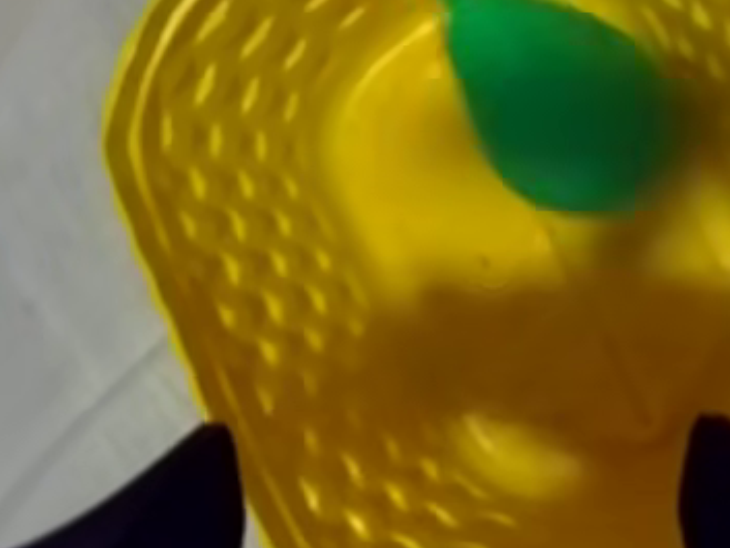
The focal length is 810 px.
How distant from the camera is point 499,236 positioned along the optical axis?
0.283 metres

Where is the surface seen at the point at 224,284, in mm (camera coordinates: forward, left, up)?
(241, 42, -3)

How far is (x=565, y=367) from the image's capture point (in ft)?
0.897

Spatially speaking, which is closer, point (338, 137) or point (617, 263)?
point (617, 263)

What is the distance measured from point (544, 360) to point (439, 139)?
89 mm

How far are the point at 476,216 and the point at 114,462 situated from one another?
20.4cm

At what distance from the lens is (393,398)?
0.273 meters

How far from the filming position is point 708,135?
24.2 cm

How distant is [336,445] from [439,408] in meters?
0.052

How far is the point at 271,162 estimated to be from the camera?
0.923ft

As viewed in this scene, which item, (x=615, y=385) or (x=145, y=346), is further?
(x=145, y=346)

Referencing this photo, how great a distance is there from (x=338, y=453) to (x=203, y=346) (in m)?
0.054

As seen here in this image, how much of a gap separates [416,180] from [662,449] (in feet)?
0.429

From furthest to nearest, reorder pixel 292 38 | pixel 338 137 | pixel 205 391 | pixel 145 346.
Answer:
pixel 145 346 → pixel 338 137 → pixel 292 38 → pixel 205 391

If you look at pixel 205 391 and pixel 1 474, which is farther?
pixel 1 474

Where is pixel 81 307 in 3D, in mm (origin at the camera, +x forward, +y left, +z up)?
(364, 135, -15)

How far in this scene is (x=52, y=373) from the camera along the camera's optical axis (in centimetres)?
37.2

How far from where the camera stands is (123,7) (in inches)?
14.08

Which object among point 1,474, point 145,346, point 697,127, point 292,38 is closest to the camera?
point 697,127

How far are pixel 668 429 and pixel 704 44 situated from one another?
0.130m

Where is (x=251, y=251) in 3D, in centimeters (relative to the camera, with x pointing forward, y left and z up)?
(25.9, 3.7, 0.7)

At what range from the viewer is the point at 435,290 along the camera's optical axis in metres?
0.292

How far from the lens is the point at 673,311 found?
25.9 cm
